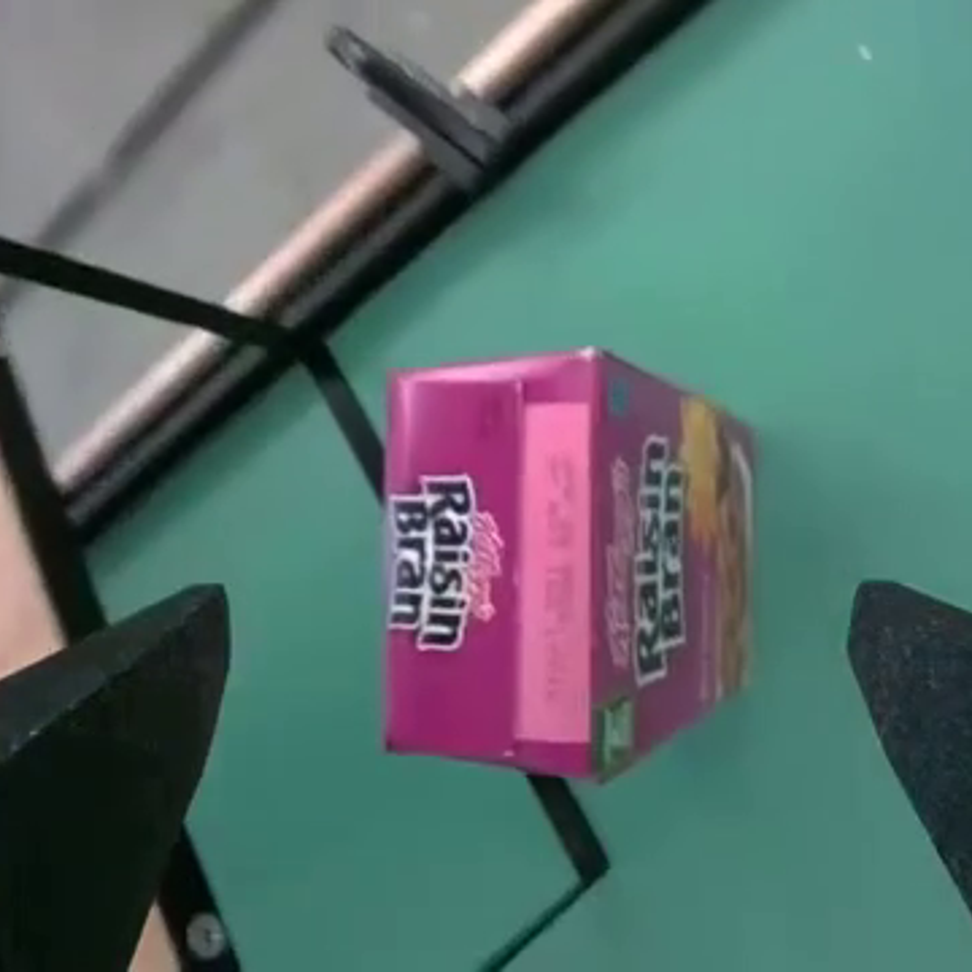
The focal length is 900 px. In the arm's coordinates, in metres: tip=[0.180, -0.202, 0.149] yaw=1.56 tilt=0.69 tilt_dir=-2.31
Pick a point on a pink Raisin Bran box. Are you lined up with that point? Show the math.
Pink Raisin Bran box: pixel (552, 560)
Where the gripper would land if lowered vertically: (847, 584)
Gap right in the picture ~ -0.019 m
Gap up in the picture ~ 0.008 m
Picture right, in the arm's axes = (cos(yaw), sin(yaw)) = (cos(1.56), sin(1.56)) = (0.011, 1.000)
Picture up, in the arm's axes = (-sin(yaw), cos(yaw)) = (-1.000, 0.011)
Move = gap right * picture right + gap up * picture up = -0.019 * (0.011, 1.000) + 0.008 * (-1.000, 0.011) = (-0.008, -0.019) m
Target = tip + move = (0.180, -0.202) + (-0.008, -0.019) = (0.172, -0.221) m
Length of the move = sqrt((-0.008)**2 + (-0.019)**2) = 0.021 m
Lined up (within 0.02 m)? 0.021 >= 0.02, so no
